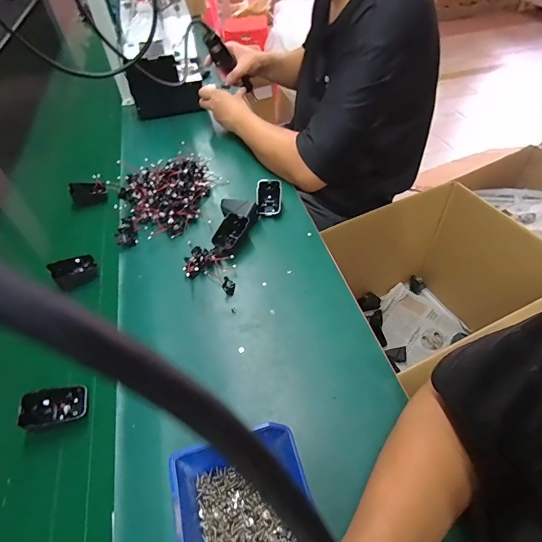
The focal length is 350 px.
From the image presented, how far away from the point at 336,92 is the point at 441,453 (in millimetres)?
571

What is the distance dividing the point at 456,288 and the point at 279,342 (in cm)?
74.1

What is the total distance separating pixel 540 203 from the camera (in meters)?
1.36

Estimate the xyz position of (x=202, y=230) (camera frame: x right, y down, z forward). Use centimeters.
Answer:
(-12.5, -7.5, 64.6)

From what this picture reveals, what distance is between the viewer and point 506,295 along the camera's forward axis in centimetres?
88.8

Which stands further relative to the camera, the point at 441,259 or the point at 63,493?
the point at 441,259

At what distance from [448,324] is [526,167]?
86.1cm

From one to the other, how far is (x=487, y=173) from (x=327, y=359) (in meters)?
1.51

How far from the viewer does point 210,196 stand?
0.72m

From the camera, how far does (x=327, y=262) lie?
58.1cm

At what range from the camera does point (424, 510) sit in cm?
26.7

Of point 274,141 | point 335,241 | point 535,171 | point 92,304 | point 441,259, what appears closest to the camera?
point 92,304

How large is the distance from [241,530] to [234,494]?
0.104 feet

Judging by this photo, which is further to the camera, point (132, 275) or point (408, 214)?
point (408, 214)

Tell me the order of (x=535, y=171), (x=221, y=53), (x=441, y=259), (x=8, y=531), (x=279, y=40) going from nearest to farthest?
(x=8, y=531)
(x=221, y=53)
(x=441, y=259)
(x=535, y=171)
(x=279, y=40)

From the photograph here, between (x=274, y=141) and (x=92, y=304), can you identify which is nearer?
(x=92, y=304)

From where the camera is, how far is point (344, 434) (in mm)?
414

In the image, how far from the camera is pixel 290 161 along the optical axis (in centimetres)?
69.6

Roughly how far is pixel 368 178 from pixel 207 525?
780mm

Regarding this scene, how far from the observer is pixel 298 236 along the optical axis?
62.4 cm

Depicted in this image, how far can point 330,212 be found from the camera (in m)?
0.95

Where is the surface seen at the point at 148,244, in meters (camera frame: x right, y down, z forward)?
(-0.216, -0.047, 0.624)

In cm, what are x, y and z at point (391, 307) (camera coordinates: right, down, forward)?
(38.1, 11.6, 111.4)
